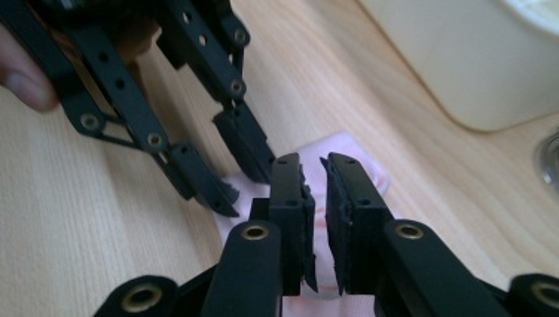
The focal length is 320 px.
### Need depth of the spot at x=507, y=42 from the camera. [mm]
153 millimetres.

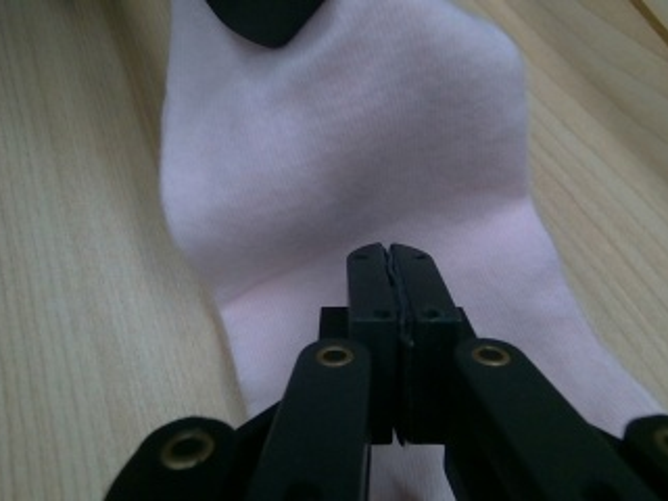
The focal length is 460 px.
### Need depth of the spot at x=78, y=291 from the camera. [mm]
116 millimetres.

